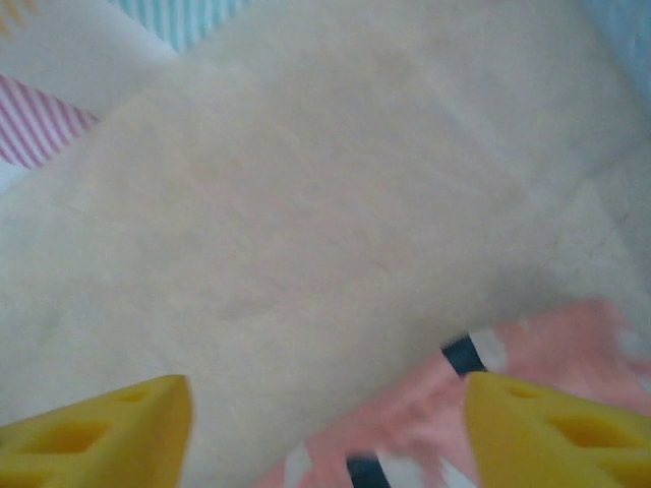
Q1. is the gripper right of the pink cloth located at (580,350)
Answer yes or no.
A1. No.

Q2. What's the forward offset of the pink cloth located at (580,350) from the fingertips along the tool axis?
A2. Looks like 5.6 centimetres.

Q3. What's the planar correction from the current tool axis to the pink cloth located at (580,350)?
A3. Move the gripper 10.2 centimetres to the right and 3.5 centimetres down.

